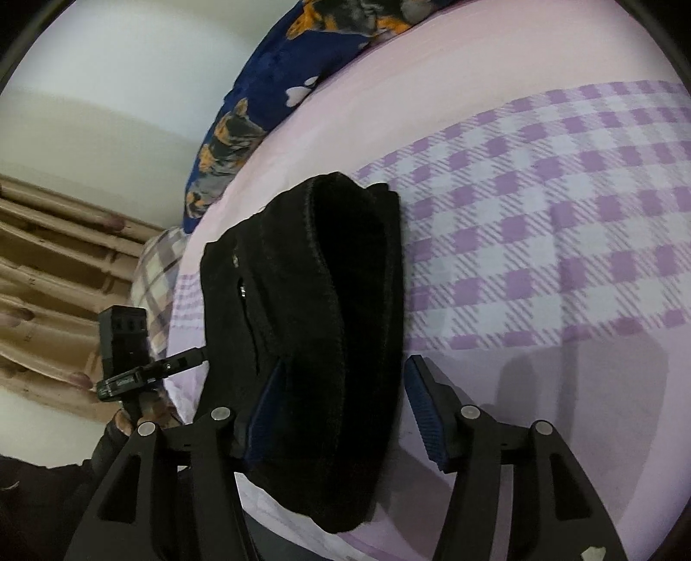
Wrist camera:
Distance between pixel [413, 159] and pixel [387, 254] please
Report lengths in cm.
7.6 cm
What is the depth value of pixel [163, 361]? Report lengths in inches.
8.6 in
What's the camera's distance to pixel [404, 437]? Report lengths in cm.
11.4 cm
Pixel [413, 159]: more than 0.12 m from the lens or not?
yes
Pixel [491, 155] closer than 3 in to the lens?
no
